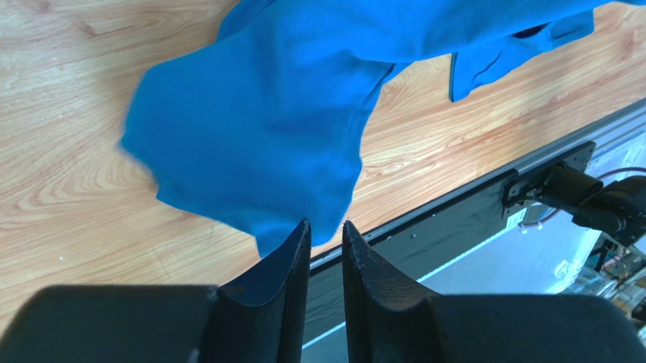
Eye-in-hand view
Does the black base rail seen at (471, 204) appear somewhere other than right of the photo's centre?
(a) yes (b) no
(b)
Would a person facing the camera need to reach to their left to get the black base rail seen at (471, 204)?
(a) yes (b) no
(a)
